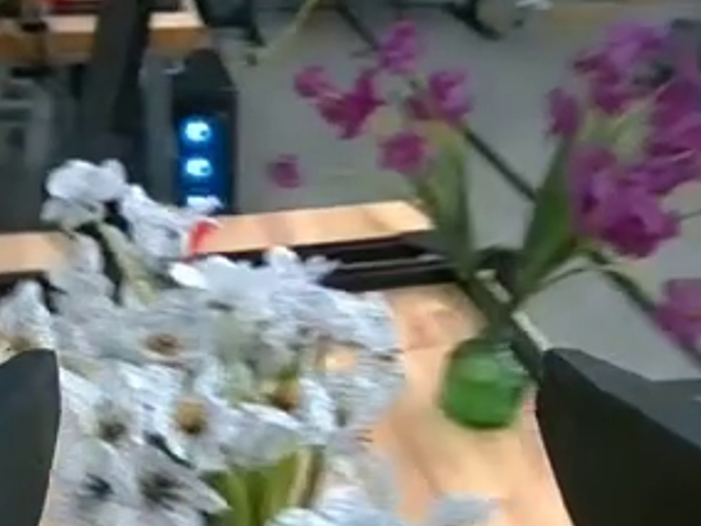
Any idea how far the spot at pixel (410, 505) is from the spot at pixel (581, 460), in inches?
20.7 inches
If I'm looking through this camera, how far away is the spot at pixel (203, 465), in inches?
8.2 inches
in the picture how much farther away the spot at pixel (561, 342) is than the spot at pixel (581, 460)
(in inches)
84.7 inches
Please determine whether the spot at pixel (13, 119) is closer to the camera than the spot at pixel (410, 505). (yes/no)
no
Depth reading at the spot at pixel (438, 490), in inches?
24.4 inches
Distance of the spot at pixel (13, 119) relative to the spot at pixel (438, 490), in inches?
109.3 inches
